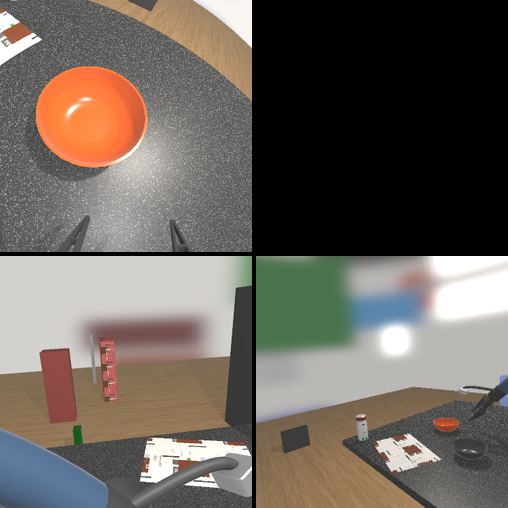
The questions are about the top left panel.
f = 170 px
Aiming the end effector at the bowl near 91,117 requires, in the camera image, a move up.
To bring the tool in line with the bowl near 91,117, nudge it left.
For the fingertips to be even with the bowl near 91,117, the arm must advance 12 cm.
